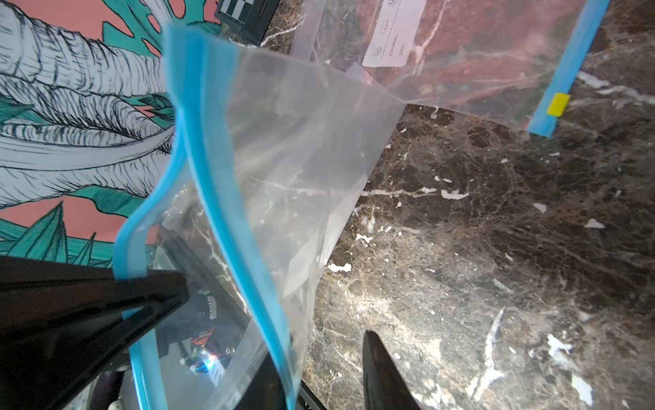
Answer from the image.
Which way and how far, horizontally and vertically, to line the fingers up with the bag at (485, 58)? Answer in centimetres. 13.8 right, then 10.9 up
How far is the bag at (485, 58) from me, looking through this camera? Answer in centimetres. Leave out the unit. 20.0
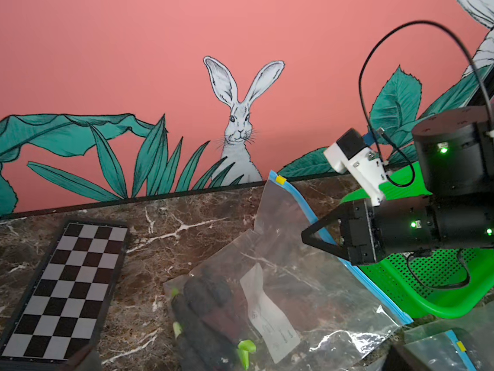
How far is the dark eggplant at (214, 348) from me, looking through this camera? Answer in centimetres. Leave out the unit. 45.0
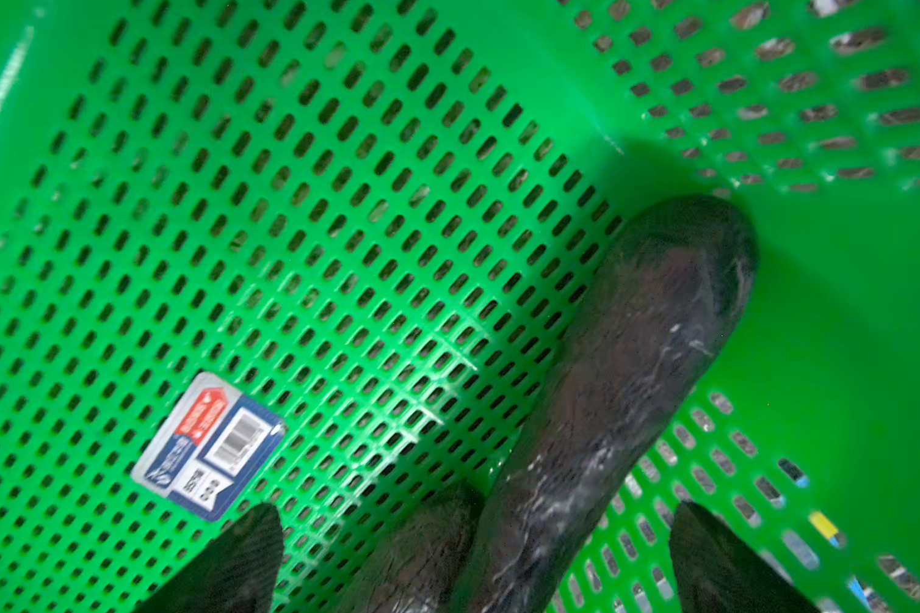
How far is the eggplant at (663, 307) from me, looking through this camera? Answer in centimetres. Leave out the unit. 11.1
